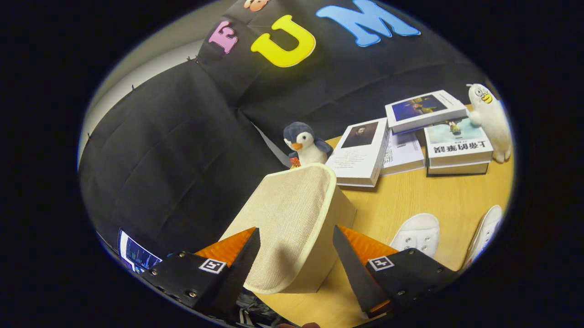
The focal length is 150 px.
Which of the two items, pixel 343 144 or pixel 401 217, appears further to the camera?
pixel 343 144

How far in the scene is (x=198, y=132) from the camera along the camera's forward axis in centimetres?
79.8

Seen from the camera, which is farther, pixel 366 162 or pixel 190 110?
pixel 190 110

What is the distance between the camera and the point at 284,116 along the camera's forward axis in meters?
0.870

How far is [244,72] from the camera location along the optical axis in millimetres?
685

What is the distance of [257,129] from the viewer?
3.617 ft

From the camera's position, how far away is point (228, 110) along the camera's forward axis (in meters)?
0.916

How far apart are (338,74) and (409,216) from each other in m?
0.644

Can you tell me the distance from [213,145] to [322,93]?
0.751 m

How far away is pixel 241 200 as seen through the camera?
37.80 inches

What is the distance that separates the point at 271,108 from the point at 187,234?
1072 mm

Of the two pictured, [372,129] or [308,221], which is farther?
[372,129]

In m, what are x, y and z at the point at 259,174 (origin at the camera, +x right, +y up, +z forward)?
(-0.270, -0.041, 1.058)

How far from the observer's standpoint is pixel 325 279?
0.732 feet

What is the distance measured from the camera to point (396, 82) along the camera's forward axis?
1.294 ft

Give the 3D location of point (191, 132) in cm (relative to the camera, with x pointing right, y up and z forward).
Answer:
(-67.8, 27.7, 76.5)

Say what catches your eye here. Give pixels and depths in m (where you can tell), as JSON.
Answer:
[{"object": "penguin plush", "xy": [304, 144], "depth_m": 0.470}, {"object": "wooden table", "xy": [437, 200]}, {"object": "beige fabric storage box", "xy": [296, 228], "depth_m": 0.189}, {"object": "screen", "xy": [135, 253]}]

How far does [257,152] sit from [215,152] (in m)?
0.305
